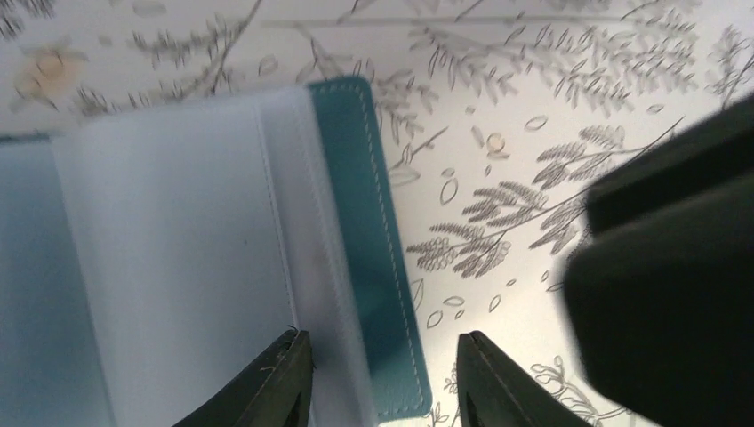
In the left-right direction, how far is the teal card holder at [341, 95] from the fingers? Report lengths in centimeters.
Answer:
Left 1.4 cm.
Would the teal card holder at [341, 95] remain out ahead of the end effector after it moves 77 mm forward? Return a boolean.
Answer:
False
